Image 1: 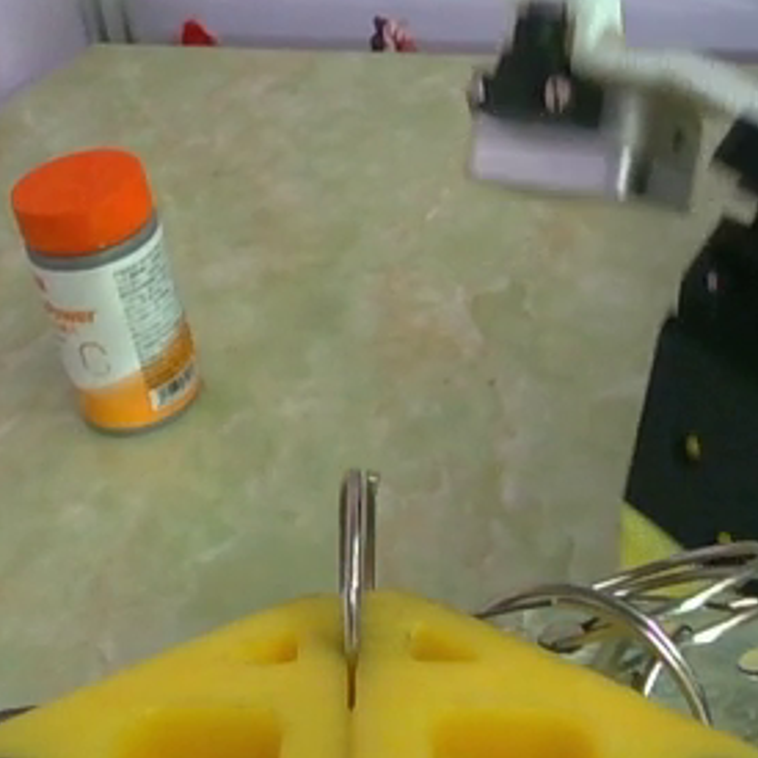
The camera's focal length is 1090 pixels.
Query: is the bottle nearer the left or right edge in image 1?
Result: left
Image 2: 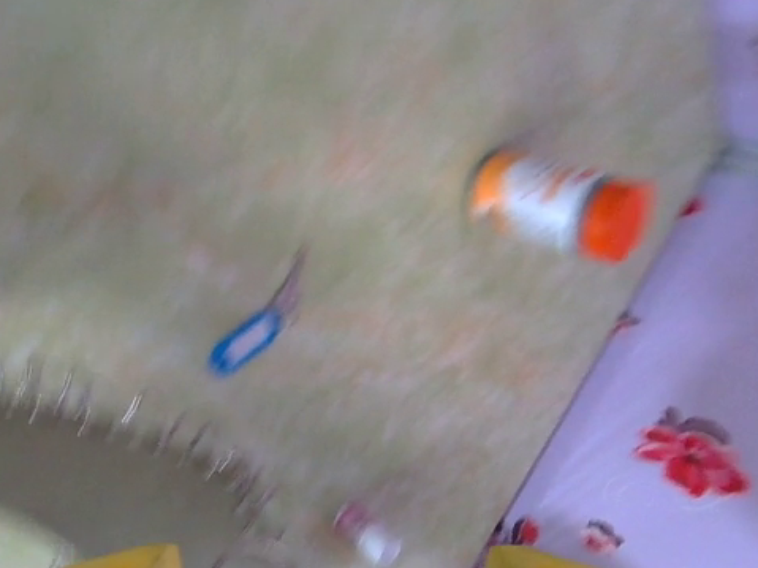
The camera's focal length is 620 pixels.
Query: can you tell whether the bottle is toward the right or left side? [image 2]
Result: right
